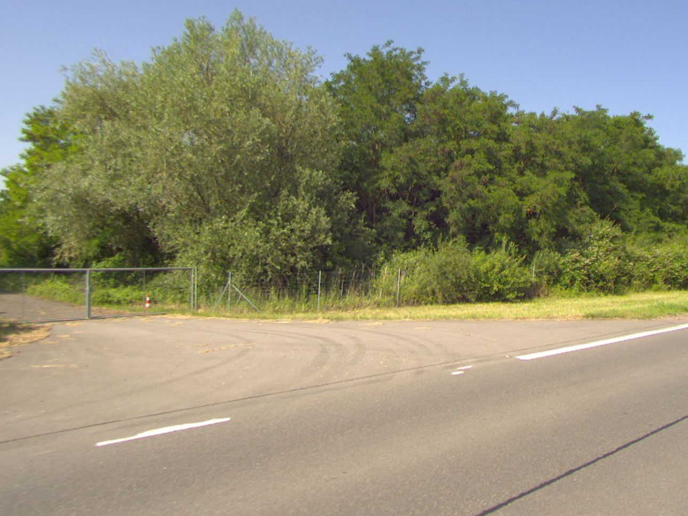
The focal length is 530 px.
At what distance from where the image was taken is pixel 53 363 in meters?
9.30

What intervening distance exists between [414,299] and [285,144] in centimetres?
940

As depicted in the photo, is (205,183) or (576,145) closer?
(205,183)

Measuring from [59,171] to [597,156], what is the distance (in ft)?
92.3

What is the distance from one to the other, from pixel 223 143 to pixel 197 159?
1.00m

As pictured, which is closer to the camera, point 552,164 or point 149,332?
point 149,332

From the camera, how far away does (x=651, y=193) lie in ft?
134

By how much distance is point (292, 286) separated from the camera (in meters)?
21.5

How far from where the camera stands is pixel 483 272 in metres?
22.3

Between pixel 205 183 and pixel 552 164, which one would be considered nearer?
pixel 205 183

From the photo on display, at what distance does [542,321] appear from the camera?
12.7 metres

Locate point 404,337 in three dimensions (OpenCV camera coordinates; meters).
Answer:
(1.22, 1.54, 10.61)

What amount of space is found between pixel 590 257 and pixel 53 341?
24333 mm

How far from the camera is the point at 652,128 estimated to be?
3572cm

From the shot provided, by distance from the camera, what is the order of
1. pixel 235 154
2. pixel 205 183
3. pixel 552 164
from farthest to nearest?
pixel 552 164
pixel 235 154
pixel 205 183

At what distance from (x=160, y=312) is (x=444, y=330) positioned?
468 inches

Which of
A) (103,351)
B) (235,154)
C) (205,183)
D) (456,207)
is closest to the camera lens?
(103,351)

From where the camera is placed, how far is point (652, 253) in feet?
96.9

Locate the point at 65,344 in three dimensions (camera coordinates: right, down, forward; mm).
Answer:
(-6020, 1805, 12167)

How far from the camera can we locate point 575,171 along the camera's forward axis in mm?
31460

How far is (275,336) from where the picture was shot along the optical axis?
1165 cm

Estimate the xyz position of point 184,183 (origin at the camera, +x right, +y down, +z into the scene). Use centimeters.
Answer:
(-572, -260, 1977)

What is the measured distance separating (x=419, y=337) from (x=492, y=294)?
13710 millimetres
